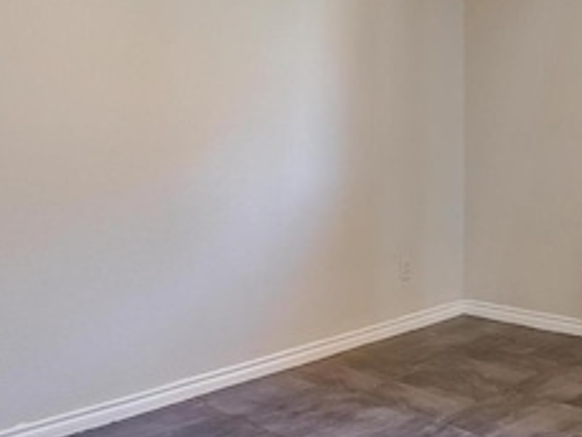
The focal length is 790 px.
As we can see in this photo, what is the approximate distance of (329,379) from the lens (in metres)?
3.75

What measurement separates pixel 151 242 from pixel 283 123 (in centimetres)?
88

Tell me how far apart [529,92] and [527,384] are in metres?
1.72

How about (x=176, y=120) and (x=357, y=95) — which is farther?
(x=357, y=95)

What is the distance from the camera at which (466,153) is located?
4738mm

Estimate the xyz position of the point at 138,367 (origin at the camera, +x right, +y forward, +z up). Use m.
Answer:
(-0.60, 3.44, -0.59)

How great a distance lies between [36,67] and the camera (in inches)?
120

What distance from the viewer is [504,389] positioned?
3.49 metres

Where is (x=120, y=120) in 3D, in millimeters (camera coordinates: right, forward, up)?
(-666, 3287, 407)

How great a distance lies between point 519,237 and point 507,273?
238 millimetres

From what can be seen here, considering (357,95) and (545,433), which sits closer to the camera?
(545,433)

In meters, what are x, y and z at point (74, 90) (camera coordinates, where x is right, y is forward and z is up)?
(-0.81, 3.16, 0.51)

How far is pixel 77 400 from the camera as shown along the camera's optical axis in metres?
3.29

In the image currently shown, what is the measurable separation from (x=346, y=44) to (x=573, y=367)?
1992mm

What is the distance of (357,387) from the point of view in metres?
3.62

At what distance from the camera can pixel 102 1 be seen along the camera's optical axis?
319 cm

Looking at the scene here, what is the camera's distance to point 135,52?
3.31m

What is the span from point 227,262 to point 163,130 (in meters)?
0.68

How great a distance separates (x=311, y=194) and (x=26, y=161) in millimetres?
1422

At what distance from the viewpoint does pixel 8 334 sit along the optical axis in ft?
10.2
